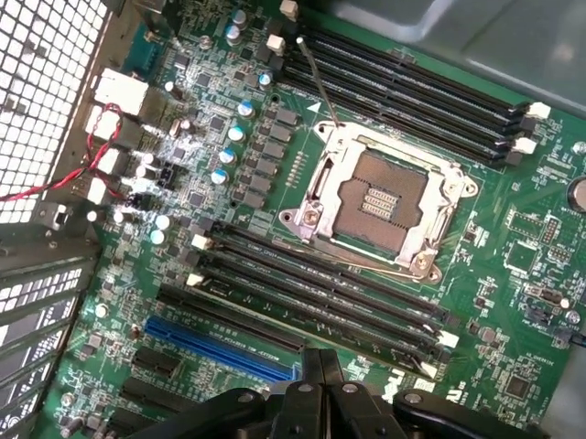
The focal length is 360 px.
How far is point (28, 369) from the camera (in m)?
0.192
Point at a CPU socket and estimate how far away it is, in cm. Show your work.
Pixel: (379, 192)
Endpoints: (312, 176), (446, 231)
Span in the image = sqrt((446 - 312)^2 + (231 - 176)^2) = 145 px
True span: about 8.5 cm
Depth = focal length * true span / span in the image = 360 * 8.5 / 145 = 21.1 cm
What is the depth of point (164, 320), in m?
0.217
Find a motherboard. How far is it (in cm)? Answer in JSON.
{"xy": [404, 235], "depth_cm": 21.4}
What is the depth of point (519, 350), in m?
0.219
